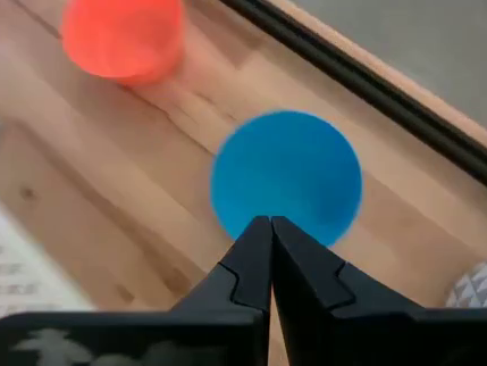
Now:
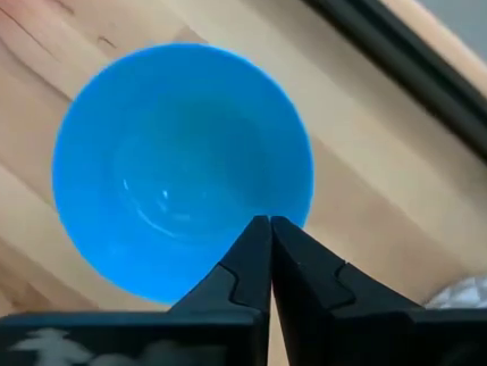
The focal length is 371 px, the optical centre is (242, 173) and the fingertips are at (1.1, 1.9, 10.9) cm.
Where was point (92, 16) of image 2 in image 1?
[223, 104]
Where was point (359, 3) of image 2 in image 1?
[379, 85]
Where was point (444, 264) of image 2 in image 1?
[463, 253]
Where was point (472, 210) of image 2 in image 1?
[475, 213]
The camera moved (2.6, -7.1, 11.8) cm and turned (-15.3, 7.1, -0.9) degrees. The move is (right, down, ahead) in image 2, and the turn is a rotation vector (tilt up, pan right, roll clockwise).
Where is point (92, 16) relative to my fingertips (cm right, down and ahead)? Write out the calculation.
Same point in image 1: (223, 104)
Lens distortion: small
Corrected for the turn = (223, 104) rotated by (15.3, -7.1, 0.9) degrees = (174, -9)
Parallax in x = 174 - 92 = 82 px
Pixels from centre = 174 - 242 = -68 px
Depth = (focal length × move right - pixels from centre × move ahead) / parallax = (371 × 2.6 - (-68) × 11.8) / 82 = (964.6 - (-802.4)) / 82 = 1767 / 82 = 21.5 cm
Right of the camera = (x - centre x) × depth / focal length = (92 - 242) × 21.5 / 371 = -8.7 cm
Down from the camera = (y - centre y) × depth / focal length = (16 - 173) × 21.5 / 371 = -9.1 cm
From the fingertips = (right, down, depth) - fingertips = (-8.7, -9.1, 21.5) - (1.1, 1.9, 10.9) = (-9.8, -11.0, 10.6) cm
Would the fingertips close on that exact spot? no
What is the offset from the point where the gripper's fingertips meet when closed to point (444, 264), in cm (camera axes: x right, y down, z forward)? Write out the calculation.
Same point in image 1: (463, 253)
Lens distortion: small
Corrected for the turn = (463, 253) rotated by (15.3, -7.1, 0.9) degrees = (400, 154)
Parallax in y = 154 - 264 = -110 px
Pixels from centre = 154 - 173 = -19 px
Depth = (focal length × move down - pixels from centre × move ahead) / parallax = (371 × (-7.1) - (-19) × 11.8) / (-110) = (-2634.1 - (-224.2)) / (-110) = -2409.9 / (-110) = 21.9 cm
Right of the camera = (x - centre x) × depth / focal length = (444 - 242) × 21.9 / 371 = 11.9 cm
Down from the camera = (y - centre y) × depth / focal length = (264 - 173) × 21.9 / 371 = 5.4 cm
From the fingertips = (right, down, depth) - fingertips = (11.9, 5.4, 21.9) - (1.1, 1.9, 10.9) = (10.8, 3.5, 11.0) cm
Would the fingertips close on that exact spot? no
